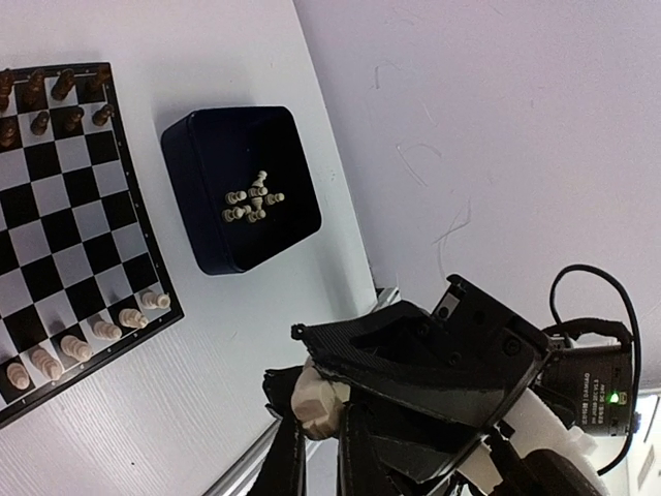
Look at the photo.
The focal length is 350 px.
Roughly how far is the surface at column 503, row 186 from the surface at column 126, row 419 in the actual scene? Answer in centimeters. 66.9 centimeters
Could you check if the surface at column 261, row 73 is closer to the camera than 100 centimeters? yes
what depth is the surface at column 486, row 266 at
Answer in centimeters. 64.7 centimeters
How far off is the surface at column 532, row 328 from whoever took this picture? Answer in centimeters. 12.6 centimeters
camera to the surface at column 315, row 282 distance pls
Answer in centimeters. 57.0 centimeters
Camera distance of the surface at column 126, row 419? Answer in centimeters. 28.1 centimeters
